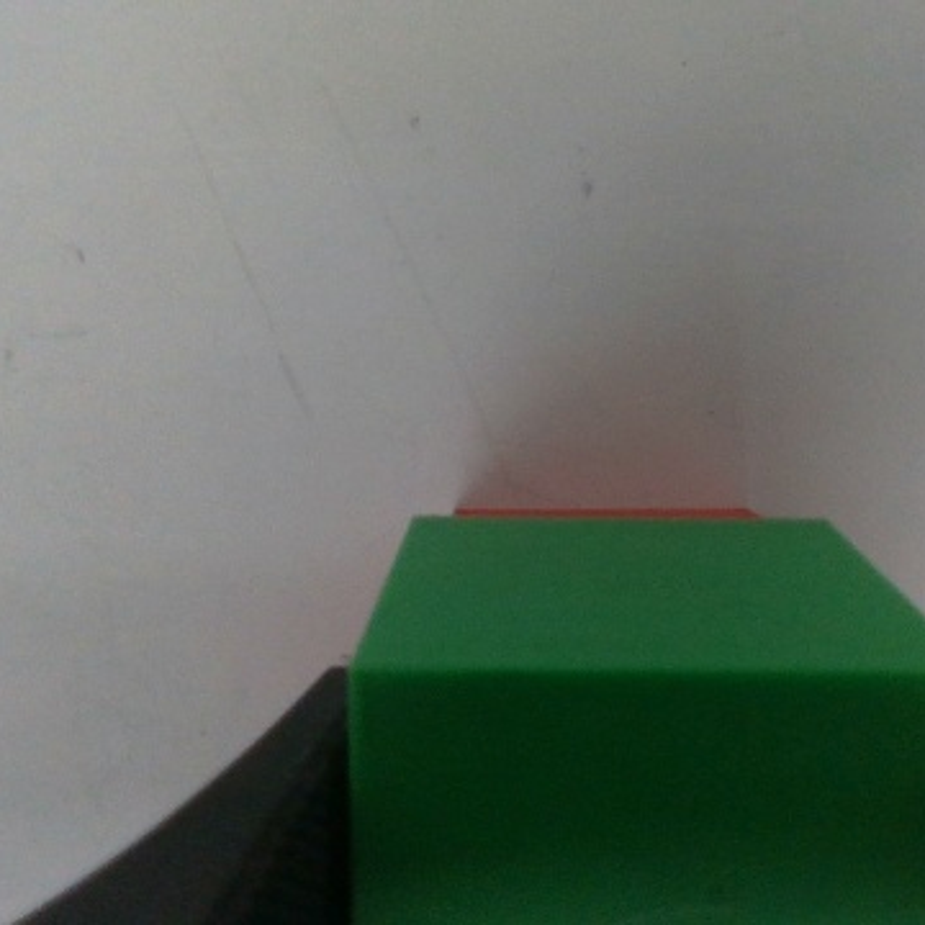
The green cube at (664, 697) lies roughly 20 mm from the fingertips.
